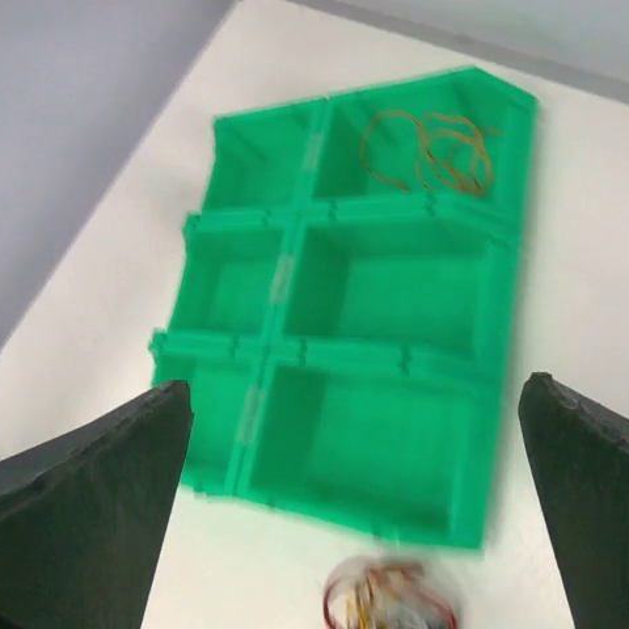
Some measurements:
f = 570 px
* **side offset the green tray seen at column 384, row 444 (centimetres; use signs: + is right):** 2
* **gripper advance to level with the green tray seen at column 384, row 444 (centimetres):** 13
